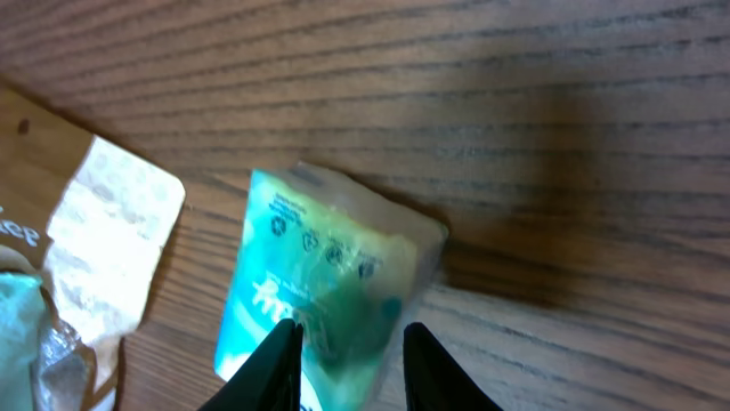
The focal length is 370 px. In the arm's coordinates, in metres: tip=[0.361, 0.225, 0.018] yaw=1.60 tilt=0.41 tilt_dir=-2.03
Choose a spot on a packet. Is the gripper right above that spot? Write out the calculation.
Packet: at (340, 250)
Going straight down, the gripper lands at: (360, 339)
Gap right in the picture ≈ -0.004 m
Gap up in the picture ≈ 0.024 m
Picture right, in the arm's axes = (cos(yaw), sin(yaw)) = (cos(1.60), sin(1.60)) = (-0.029, 1.000)
Picture up, in the arm's axes = (-sin(yaw), cos(yaw)) = (-1.000, -0.029)
Move = gap right × picture right + gap up × picture up = -0.004 × (-0.029, 1.000) + 0.024 × (-1.000, -0.029) = (-0.024, -0.005) m
Target = tip + move = (0.361, 0.225) + (-0.024, -0.005) = (0.337, 0.220) m
Length of the move = √((-0.024)² + (-0.005)²) = 0.025 m
Lined up (within 0.02 m)? 0.025 ≥ 0.02, so no
